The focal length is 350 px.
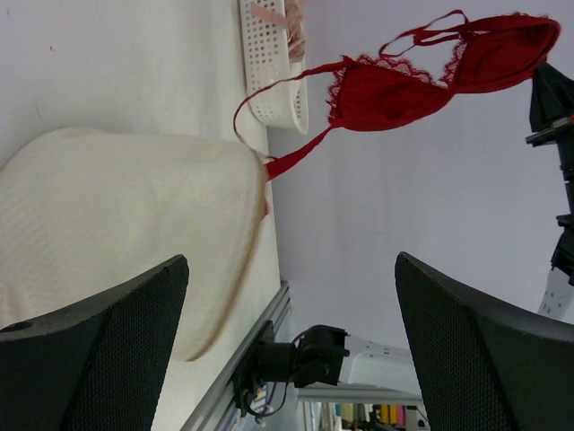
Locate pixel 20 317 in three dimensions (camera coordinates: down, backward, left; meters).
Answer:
(0.057, -0.198, 0.155)

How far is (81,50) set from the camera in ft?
0.837

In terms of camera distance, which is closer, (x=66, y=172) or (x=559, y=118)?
(x=66, y=172)

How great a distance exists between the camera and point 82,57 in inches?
10.07

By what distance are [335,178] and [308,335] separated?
1.291 ft

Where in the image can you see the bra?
[421, 75]

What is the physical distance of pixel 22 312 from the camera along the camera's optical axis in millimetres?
199

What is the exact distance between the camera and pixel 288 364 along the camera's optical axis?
1.829ft

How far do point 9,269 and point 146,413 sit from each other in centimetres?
14.5

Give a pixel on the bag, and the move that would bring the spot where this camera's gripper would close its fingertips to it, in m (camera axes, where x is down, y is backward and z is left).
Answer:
(117, 225), offset (-0.014, -0.054, 0.100)

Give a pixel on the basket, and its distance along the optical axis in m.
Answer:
[270, 62], 0.605 m

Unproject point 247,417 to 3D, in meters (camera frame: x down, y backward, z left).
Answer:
(0.307, -0.535, 0.067)

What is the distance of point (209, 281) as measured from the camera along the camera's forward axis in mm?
216

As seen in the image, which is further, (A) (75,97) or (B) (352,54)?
(B) (352,54)

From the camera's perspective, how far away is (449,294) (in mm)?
98

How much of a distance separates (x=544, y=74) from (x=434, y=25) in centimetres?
40.6

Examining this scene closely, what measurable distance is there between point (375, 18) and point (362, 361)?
0.713 m

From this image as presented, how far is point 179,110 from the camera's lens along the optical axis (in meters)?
0.396

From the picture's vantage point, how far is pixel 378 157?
0.812 metres

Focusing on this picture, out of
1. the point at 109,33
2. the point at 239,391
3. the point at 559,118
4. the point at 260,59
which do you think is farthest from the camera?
the point at 260,59
